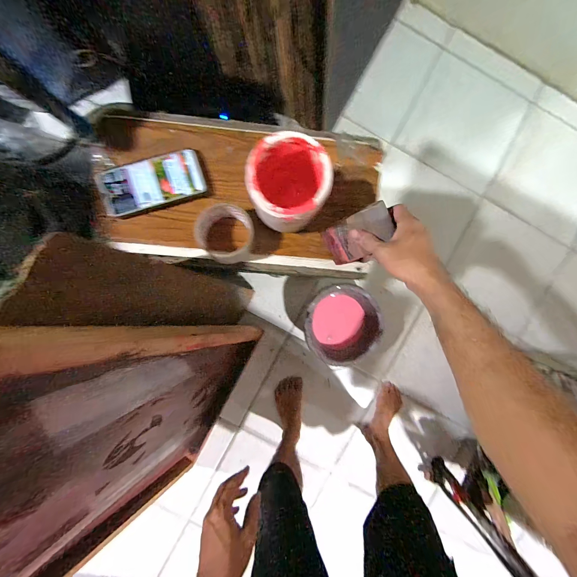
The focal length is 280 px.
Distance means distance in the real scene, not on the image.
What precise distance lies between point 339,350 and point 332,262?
1.905ft

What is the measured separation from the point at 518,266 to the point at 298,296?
0.880m

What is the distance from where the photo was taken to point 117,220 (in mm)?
447

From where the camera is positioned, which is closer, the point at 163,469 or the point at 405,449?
the point at 163,469

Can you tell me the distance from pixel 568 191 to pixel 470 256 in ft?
1.624

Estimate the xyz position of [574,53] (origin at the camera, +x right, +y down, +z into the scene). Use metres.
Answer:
(1.016, -0.835, 0.986)

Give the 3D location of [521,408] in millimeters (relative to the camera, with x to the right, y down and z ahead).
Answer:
(210, 108, 250)

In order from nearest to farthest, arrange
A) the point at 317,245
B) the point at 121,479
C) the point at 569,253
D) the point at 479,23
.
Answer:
1. the point at 317,245
2. the point at 121,479
3. the point at 479,23
4. the point at 569,253

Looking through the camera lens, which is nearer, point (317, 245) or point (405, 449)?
point (317, 245)

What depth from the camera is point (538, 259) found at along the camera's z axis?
1.139m

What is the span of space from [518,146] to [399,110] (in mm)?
489

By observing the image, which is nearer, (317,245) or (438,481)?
(317,245)

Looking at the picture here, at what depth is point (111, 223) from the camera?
447 mm

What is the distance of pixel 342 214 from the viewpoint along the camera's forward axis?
0.492 m

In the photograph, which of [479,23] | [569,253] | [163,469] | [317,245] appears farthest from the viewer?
[569,253]

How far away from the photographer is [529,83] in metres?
1.054

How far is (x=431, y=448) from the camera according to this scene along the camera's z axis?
3.521ft

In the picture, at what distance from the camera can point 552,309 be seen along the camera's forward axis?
3.615 feet

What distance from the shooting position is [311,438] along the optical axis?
1.043 metres

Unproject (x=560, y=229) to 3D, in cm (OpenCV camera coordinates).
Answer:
(102.5, -22.1, 104.8)

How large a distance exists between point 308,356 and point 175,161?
0.827 metres

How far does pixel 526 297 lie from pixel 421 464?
2.584 feet

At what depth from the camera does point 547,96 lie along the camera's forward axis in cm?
111.8
